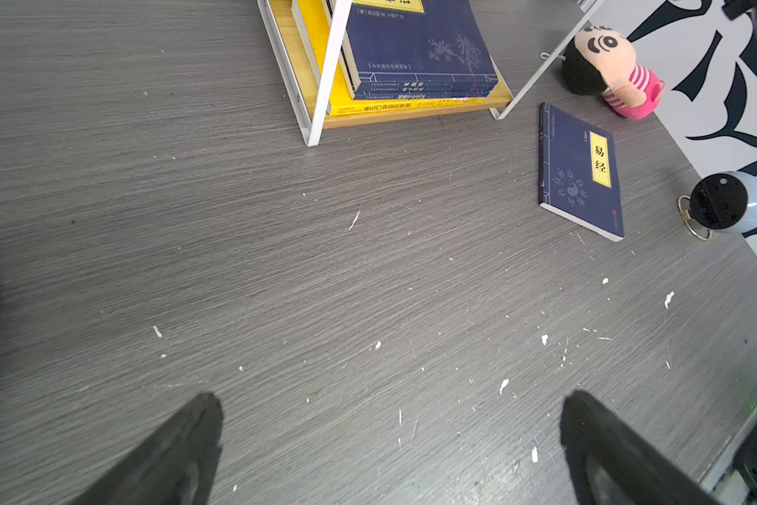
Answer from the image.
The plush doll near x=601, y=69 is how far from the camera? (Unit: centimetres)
It's 55.7 centimetres away.
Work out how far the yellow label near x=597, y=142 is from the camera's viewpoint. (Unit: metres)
0.558 metres or so.
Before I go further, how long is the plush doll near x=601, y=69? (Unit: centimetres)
Roughly 17.5 centimetres.
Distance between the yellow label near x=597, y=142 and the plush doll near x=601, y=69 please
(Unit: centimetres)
10.6 centimetres
